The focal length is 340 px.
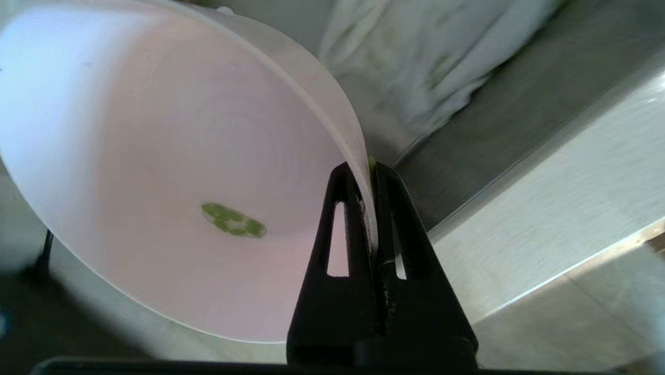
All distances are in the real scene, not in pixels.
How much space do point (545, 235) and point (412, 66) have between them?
257 mm

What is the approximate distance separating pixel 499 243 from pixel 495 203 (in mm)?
39

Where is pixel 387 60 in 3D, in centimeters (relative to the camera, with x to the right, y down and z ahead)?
(7.2, -16.5, 44.7)

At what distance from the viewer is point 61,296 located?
43.5 cm

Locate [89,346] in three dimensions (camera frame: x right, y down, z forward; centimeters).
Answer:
(-30.8, 20.1, 42.9)

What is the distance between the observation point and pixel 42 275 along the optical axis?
1.410 feet

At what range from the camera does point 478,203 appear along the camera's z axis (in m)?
0.290

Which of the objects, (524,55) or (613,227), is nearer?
(613,227)

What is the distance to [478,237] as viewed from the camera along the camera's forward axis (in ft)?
0.996

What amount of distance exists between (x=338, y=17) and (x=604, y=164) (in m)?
0.357

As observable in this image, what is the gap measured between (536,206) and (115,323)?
0.517m

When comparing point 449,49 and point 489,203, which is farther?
point 449,49

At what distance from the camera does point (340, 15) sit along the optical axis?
1.507ft

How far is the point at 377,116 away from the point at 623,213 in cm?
30.0

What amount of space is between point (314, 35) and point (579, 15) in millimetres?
320

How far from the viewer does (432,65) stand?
42.9 cm

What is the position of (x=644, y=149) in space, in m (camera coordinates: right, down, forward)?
(0.222, -0.027, 0.241)

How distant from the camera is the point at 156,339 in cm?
46.6

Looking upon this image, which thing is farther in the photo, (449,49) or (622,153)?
(449,49)

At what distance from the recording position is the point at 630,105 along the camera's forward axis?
232 mm

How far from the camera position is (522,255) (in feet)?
0.983
